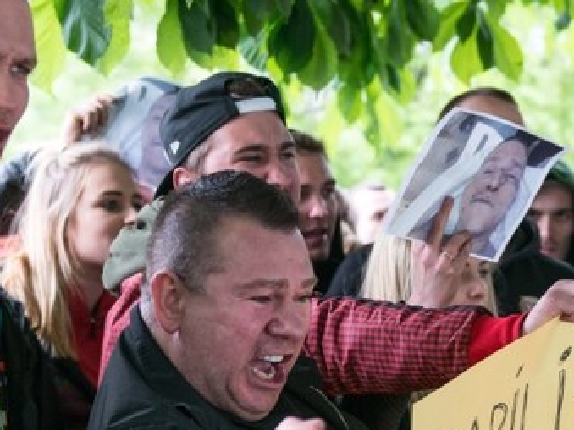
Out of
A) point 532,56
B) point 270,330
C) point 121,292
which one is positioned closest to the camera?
point 270,330

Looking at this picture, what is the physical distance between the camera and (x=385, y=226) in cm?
371

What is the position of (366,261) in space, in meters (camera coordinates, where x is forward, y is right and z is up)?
(4.72, 0.20, -0.12)

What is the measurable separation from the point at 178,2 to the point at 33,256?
766 millimetres

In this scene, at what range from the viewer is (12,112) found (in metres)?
2.63

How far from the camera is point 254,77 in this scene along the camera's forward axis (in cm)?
399

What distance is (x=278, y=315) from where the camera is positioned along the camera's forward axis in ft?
9.55

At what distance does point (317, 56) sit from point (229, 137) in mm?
1747

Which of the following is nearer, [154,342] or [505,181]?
[154,342]

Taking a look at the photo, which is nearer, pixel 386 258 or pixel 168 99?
pixel 386 258

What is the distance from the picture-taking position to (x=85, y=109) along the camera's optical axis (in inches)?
233

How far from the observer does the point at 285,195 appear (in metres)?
3.06

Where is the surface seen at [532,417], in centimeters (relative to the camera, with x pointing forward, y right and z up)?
(296, 39, -32)

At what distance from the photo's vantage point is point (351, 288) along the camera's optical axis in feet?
15.2

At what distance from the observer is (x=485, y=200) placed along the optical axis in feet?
12.4

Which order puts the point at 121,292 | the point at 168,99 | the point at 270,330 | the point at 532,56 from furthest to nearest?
the point at 532,56 > the point at 168,99 > the point at 121,292 > the point at 270,330

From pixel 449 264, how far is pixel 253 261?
94 cm

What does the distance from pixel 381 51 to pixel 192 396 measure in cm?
361

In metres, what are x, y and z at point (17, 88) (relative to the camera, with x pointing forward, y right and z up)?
(2.63, -0.37, 0.18)

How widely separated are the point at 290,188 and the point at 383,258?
13.9 inches

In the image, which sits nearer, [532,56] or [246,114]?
[246,114]

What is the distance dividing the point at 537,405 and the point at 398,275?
3.64ft

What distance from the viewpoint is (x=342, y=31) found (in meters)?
5.71
